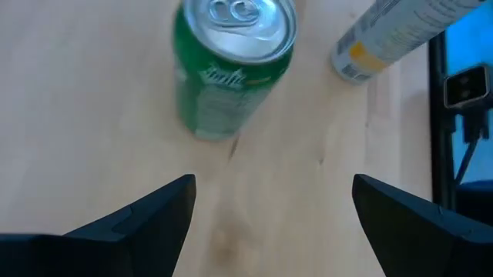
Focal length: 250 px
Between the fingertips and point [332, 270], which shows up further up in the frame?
The fingertips.
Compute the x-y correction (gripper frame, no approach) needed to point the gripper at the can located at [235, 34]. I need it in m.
0.017 m left, then 0.063 m up.
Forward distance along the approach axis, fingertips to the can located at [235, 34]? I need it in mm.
About 30 mm.
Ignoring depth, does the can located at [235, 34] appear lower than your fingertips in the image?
No.
